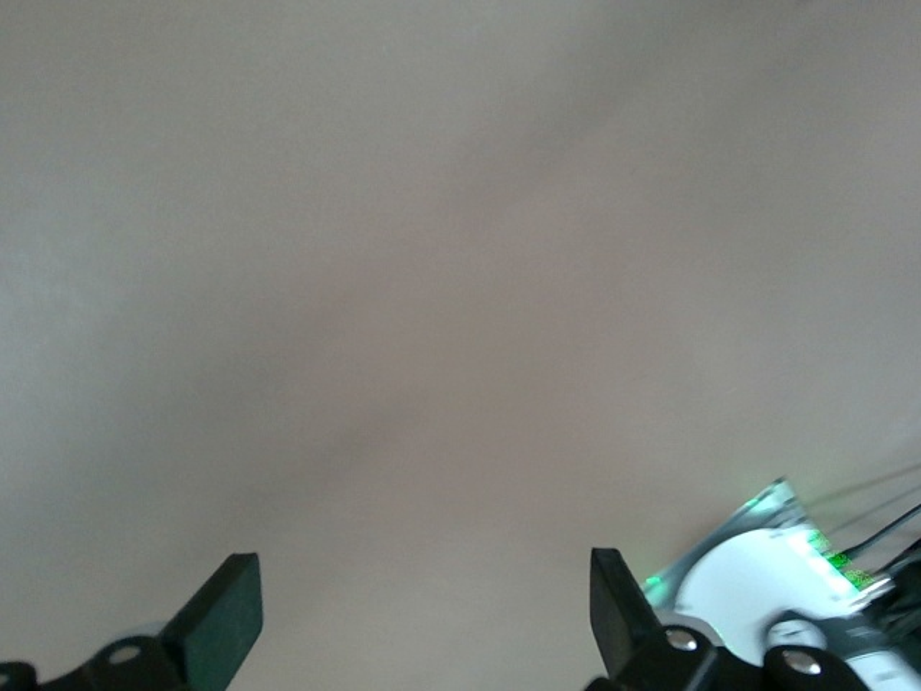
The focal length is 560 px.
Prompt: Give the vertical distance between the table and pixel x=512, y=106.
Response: 0.0 cm.

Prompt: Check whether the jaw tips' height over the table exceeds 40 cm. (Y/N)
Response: N.

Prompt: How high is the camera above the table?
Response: 38.0 cm.

